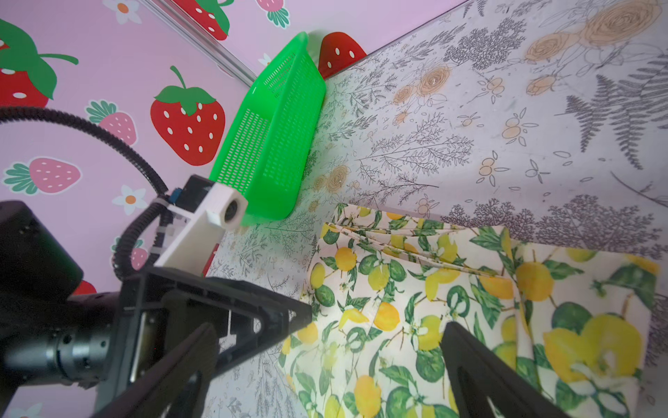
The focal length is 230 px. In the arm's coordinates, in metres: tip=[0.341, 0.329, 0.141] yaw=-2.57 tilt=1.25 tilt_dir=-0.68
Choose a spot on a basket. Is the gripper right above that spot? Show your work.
Basket: pixel (261, 161)
Where the gripper would land: (453, 367)
Error right in the image ≈ -0.157 m
Error up in the image ≈ 0.231 m
Image right, in the arm's axes = (cos(yaw), sin(yaw)) = (cos(-2.57), sin(-2.57)) = (-0.841, -0.541)
Image up, in the arm's axes = (-sin(yaw), cos(yaw)) = (0.541, -0.841)
Move = error right × image right + error up × image up = -0.157 × (-0.841, -0.541) + 0.231 × (0.541, -0.841) = (0.257, -0.109) m
New position = tip + move = (0.341, 0.329) + (0.257, -0.109) = (0.598, 0.220) m
Distance to move = √(0.257² + (-0.109)²) = 0.279 m
Lined up (within 0.02 m)? 0.279 ≥ 0.02, so no
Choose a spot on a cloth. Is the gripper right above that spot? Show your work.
Cloth: pixel (555, 307)
Where the gripper would land: (453, 367)
Error right in the image ≈ 0.071 m
Error up in the image ≈ 0.023 m
Image right, in the arm's axes = (cos(yaw), sin(yaw)) = (cos(-2.57), sin(-2.57)) = (-0.841, -0.541)
Image up, in the arm's axes = (-sin(yaw), cos(yaw)) = (0.541, -0.841)
Move = error right × image right + error up × image up = 0.071 × (-0.841, -0.541) + 0.023 × (0.541, -0.841) = (-0.047, -0.058) m
New position = tip + move = (0.341, 0.329) + (-0.047, -0.058) = (0.294, 0.271) m
Distance to move = √((-0.047)² + (-0.058)²) = 0.075 m
Lined up (within 0.02 m)? 0.075 ≥ 0.02, so no
